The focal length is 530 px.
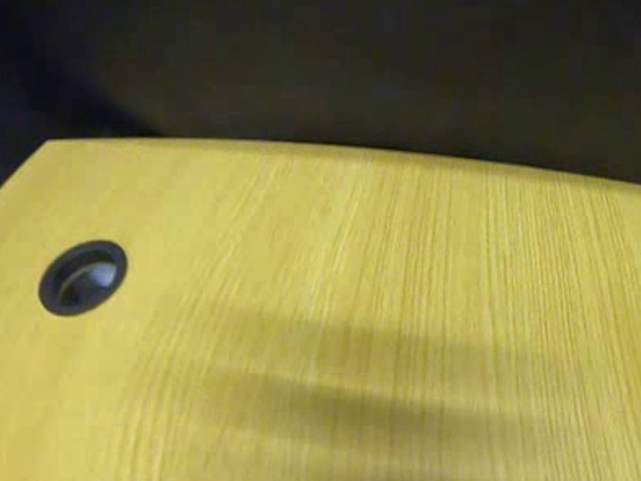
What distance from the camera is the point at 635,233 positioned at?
25.4 centimetres

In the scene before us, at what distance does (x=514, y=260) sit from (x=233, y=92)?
21.2 centimetres

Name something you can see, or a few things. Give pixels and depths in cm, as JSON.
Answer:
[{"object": "table", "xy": [322, 375], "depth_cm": 20.2}]

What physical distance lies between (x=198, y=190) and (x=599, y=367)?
0.250m

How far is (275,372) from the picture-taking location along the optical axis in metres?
0.206

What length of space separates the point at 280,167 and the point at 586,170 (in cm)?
19.3

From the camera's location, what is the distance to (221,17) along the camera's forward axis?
27.8 centimetres

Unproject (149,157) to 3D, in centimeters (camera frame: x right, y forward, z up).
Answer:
(-12.8, 35.7, 6.7)

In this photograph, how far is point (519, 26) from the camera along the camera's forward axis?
0.237m

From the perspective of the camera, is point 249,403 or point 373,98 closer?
point 249,403

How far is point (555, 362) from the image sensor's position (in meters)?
0.192

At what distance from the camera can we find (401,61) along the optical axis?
10.86 inches

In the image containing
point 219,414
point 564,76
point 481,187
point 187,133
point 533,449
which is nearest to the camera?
point 533,449

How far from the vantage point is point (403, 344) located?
210mm

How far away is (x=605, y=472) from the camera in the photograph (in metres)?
0.151

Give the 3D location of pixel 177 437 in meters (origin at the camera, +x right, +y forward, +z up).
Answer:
(-0.062, 0.186, -0.078)

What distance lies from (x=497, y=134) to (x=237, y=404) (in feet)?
0.728

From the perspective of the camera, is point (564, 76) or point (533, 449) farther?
point (564, 76)
